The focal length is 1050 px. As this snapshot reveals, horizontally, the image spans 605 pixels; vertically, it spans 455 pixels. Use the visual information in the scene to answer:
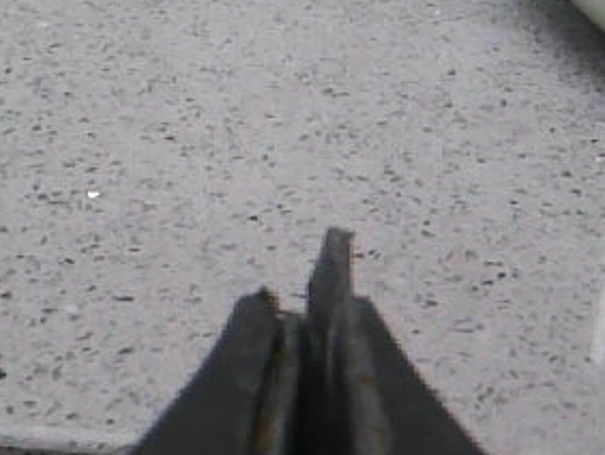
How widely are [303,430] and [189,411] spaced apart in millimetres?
24

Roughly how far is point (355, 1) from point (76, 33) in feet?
0.308

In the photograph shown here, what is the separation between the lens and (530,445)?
19.2 cm

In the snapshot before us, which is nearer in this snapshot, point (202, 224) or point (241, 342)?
point (241, 342)

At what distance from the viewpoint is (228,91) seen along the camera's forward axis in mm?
285

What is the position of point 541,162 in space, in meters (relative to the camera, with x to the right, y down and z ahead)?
(0.062, -0.017, 0.271)

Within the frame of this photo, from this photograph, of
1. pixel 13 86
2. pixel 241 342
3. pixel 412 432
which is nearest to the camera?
pixel 412 432

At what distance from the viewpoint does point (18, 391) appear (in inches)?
7.51

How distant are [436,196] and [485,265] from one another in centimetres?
2.7

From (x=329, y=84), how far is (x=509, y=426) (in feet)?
0.417

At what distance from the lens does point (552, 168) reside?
0.882 feet

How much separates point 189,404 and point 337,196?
15.6 cm

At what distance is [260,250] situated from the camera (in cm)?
22.9

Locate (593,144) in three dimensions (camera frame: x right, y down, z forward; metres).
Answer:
(0.078, -0.022, 0.281)

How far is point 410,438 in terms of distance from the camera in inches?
3.47

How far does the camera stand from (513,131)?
0.282 meters

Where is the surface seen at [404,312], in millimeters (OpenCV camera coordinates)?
(21, 17, 218)

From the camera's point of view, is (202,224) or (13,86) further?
(13,86)

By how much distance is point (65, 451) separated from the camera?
0.183 metres

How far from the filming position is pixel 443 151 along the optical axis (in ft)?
0.887

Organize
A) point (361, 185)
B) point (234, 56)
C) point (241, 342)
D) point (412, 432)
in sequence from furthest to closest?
point (234, 56)
point (361, 185)
point (241, 342)
point (412, 432)

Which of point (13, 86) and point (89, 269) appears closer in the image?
point (89, 269)

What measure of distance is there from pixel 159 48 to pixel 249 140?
5.4 cm
